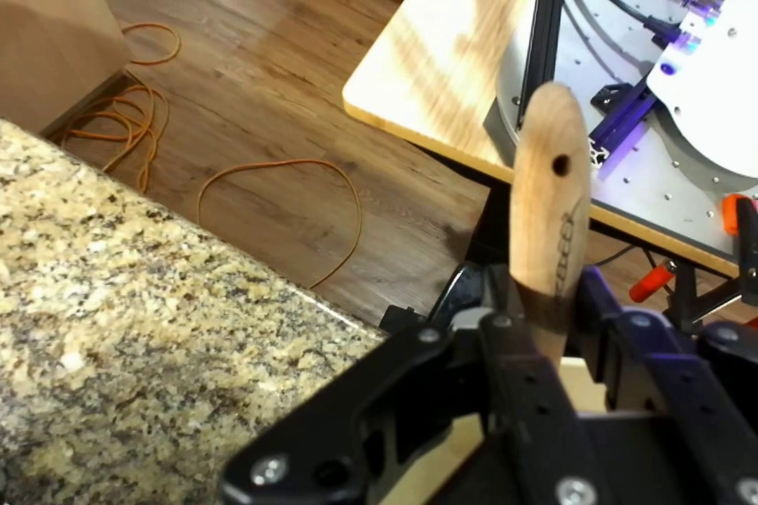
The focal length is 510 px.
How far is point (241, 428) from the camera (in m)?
0.369
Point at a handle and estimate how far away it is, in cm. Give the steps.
Location: (550, 184)
Edges: (510, 221), (587, 226)
Size in pixels = √((587 − 510)² + (226 − 221)²) = 77 px
Physical size ≈ 2.2 cm
Distance from the camera = focal length × physical size / size in pixels = 510 × 2.2 / 77 = 14.6 cm
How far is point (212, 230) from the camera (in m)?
1.349
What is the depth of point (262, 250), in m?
1.346
